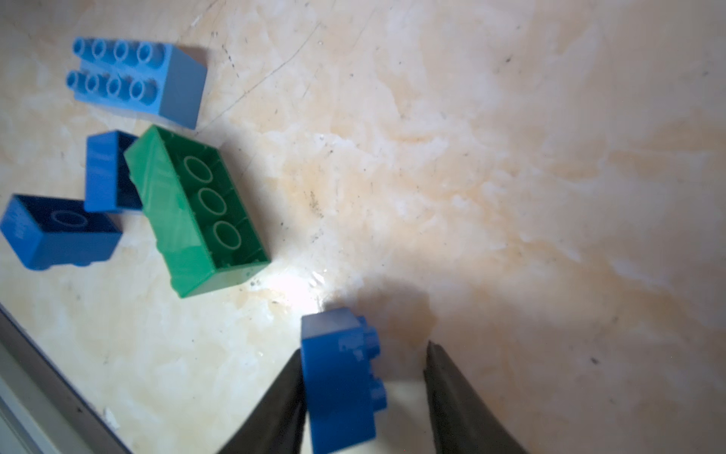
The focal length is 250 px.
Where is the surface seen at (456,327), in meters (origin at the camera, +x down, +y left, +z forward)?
(0.038, -0.035, 0.099)

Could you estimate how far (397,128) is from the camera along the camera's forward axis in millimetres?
108

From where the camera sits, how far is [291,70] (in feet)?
0.407

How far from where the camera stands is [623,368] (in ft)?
0.277

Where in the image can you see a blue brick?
(337,377)

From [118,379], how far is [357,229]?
0.163m

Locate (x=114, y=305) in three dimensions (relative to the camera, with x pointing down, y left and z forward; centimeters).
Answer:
(4.5, 14.7, 14.8)

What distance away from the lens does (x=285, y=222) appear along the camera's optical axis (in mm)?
121

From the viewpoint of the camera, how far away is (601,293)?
87 mm

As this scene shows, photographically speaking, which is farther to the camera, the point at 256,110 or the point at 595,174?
the point at 256,110

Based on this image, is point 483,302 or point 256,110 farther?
point 256,110

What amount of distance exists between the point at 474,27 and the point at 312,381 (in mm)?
134

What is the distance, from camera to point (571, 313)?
8.9 centimetres

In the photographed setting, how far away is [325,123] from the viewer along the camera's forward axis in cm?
11.8

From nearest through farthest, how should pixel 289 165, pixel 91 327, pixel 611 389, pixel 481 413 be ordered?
pixel 481 413 < pixel 611 389 < pixel 289 165 < pixel 91 327

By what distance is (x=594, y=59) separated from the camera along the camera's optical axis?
91mm

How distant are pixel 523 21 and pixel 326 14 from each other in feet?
0.279

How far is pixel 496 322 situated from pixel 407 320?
33 mm
